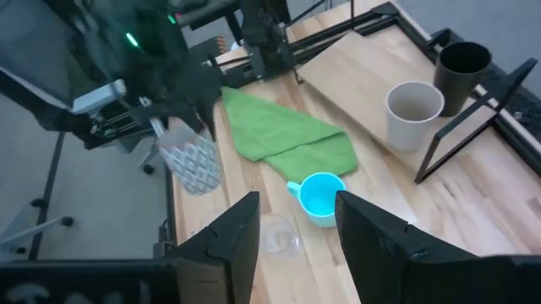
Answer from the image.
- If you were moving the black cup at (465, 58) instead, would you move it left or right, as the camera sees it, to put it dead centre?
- Left
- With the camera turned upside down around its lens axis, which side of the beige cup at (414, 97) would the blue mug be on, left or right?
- Right
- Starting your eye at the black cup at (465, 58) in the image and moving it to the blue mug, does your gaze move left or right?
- Left
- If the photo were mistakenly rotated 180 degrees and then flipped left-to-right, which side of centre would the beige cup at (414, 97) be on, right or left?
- Right
